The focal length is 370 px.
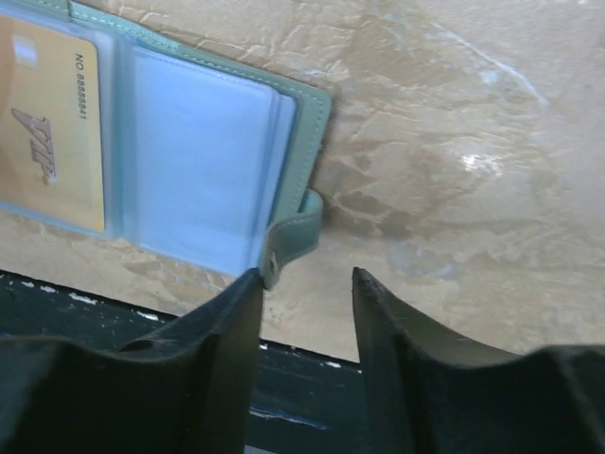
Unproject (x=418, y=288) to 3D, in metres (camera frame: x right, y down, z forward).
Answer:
(0.052, 0.027, 0.179)

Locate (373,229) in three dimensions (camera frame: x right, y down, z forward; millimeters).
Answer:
(28, -2, 166)

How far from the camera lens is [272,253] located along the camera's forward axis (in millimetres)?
150

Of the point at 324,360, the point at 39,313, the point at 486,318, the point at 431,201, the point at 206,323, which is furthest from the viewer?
the point at 39,313

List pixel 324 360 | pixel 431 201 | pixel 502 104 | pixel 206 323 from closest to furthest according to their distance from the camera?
pixel 206 323 → pixel 502 104 → pixel 431 201 → pixel 324 360

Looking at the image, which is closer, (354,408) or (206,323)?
(206,323)

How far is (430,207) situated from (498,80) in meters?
0.053

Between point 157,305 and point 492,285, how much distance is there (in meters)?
0.183

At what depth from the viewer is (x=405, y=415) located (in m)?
0.074

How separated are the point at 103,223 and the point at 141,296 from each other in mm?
59

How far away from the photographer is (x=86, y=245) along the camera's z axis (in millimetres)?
205

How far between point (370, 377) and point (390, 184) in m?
0.076

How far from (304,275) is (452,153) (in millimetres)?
90

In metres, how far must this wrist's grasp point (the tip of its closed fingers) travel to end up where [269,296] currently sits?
0.057

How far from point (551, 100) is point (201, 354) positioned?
13.6 centimetres

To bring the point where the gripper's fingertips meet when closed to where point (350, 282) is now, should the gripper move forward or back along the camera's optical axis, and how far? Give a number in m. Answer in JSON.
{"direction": "forward", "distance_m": 0.036}

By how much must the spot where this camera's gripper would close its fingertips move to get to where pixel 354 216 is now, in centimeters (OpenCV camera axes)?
(2.1, -2.5, 1.5)

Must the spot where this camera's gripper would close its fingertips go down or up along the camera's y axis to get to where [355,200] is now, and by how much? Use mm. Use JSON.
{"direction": "up", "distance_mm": 32}

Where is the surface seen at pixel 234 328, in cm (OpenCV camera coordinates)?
(-2.0, 2.5, 9.8)

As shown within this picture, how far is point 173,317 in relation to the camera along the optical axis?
224 mm

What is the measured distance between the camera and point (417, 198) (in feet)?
0.506

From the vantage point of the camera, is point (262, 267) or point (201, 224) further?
point (201, 224)

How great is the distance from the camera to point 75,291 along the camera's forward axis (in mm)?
227

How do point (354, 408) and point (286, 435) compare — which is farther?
point (286, 435)

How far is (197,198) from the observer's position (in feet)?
0.534

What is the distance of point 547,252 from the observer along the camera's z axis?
0.157m

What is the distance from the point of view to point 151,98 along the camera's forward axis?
14.1 centimetres
